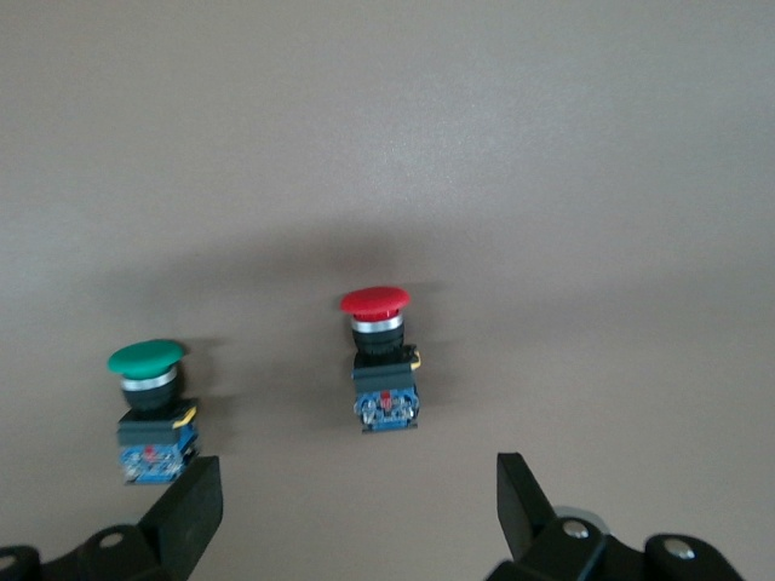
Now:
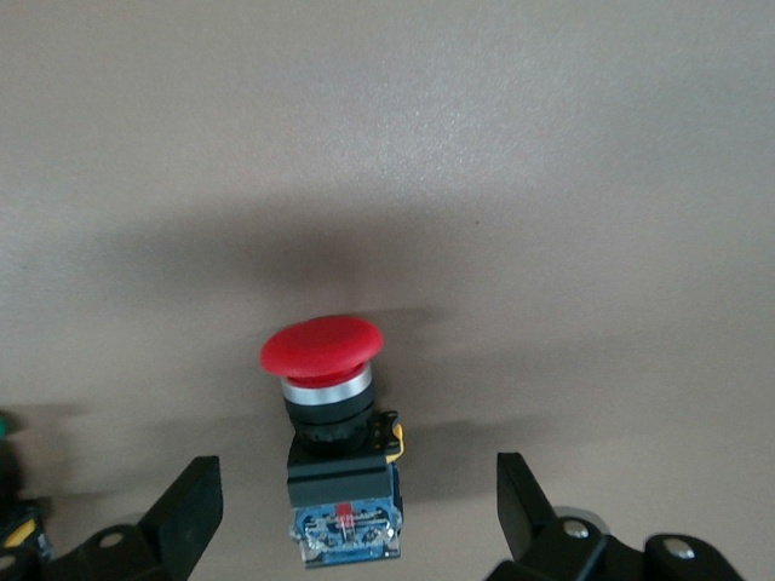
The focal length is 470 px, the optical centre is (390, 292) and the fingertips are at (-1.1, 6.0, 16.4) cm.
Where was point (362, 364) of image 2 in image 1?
[397, 310]
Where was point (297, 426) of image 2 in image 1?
[358, 346]
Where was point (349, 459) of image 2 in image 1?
[389, 365]
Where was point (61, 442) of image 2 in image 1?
[209, 362]
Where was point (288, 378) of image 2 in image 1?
[354, 315]
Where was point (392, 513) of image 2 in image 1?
[413, 399]
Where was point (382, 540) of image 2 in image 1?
[407, 416]
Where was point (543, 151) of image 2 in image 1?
[504, 191]
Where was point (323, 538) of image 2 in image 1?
[373, 414]
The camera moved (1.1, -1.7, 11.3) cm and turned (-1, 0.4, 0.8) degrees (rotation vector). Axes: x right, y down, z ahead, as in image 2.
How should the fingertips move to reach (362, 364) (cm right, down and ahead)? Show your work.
In image 1: (397, 310)
Lens distortion: small
With the camera's turn undone = (397, 310) rotated by (1, -0.4, -0.8) degrees = (394, 302)
Disparity in y = 302 - 364 = -62 px
Pixels from centre = 302 - 292 = 10 px
Depth = (focal length * move down - pixels from centre * move ahead) / disparity = (470 * (-1.7) - 10 * 11.3) / (-62) = (-799 - 113) / (-62) = -912 / (-62) = 14.7 cm
Right of the camera = (x - centre x) * depth / focal length = (362 - 390) * 14.7 / 470 = -0.9 cm
Down from the camera = (y - centre y) * depth / focal length = (364 - 292) * 14.7 / 470 = 2.3 cm
From the fingertips = (right, down, depth) - fingertips = (-0.9, 2.3, 14.7) - (-1.1, 6.0, 16.4) = (0.2, -3.7, -1.7) cm
Between the fingers? no
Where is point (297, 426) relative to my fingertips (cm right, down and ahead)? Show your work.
In image 1: (358, 346)
Lens distortion: small
With the camera's turn undone = (358, 346) rotated by (1, -0.4, -0.8) degrees = (355, 338)
Disparity in y = 338 - 426 = -88 px
Pixels from centre = 338 - 292 = 46 px
Depth = (focal length * move down - pixels from centre * move ahead) / disparity = (470 * (-1.7) - 46 * 11.3) / (-88) = (-799 - 519.8) / (-88) = -1318.8 / (-88) = 15.0 cm
Right of the camera = (x - centre x) * depth / focal length = (297 - 390) * 15.0 / 470 = -3.0 cm
Down from the camera = (y - centre y) * depth / focal length = (426 - 292) * 15.0 / 470 = 4.3 cm
From the fingertips = (right, down, depth) - fingertips = (-3.0, 4.3, 15.0) - (-1.1, 6.0, 16.4) = (-1.9, -1.7, -1.4) cm
Between the fingers? no
